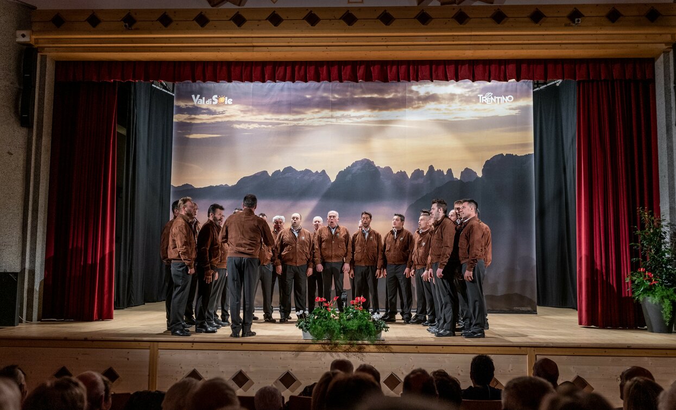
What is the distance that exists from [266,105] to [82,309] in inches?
179

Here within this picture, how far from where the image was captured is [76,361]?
5562mm

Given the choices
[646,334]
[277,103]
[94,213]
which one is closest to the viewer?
[646,334]

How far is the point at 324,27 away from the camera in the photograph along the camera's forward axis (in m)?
6.93

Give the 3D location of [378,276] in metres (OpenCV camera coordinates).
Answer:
(0.62, 1.08, 8.20)

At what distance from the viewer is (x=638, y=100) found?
730cm

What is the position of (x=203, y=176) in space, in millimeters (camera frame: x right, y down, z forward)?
(-2404, -516, 9680)

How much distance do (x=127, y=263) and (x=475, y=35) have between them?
6.85m

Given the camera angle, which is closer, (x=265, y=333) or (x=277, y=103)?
(x=265, y=333)

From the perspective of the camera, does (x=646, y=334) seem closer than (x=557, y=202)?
Yes

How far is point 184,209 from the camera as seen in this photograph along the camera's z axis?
6164 mm

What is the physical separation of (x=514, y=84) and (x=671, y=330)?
4686mm

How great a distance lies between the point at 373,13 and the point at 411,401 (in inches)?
260

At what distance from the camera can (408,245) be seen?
8156 mm

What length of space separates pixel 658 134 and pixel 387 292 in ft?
14.1

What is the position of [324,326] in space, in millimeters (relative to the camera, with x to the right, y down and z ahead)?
(-138, 1241, 5508)

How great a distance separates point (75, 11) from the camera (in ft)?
23.4

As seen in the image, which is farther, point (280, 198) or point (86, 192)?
point (280, 198)

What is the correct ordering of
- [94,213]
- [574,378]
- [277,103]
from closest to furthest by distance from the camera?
1. [574,378]
2. [94,213]
3. [277,103]

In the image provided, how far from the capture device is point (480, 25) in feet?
22.4

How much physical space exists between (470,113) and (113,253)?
6.20 m

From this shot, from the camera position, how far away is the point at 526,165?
930 centimetres

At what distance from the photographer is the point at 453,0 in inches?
266
